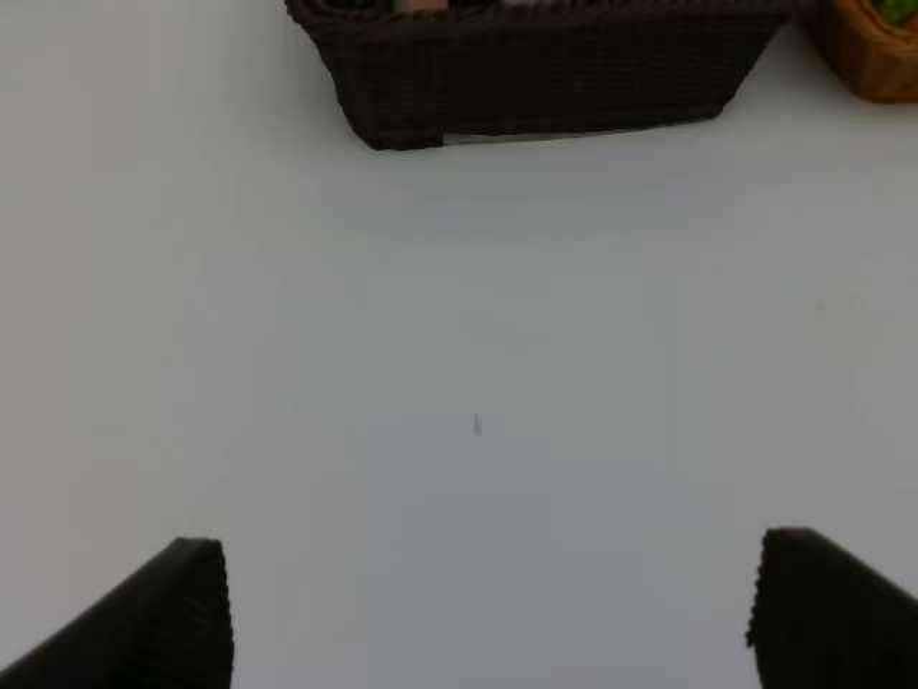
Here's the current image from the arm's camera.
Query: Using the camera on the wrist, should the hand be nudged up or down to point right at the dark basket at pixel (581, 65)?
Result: That's a move up.
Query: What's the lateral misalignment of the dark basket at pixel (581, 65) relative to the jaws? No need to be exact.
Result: 6 centimetres to the right, roughly.
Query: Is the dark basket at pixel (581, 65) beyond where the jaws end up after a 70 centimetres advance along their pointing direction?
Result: nope
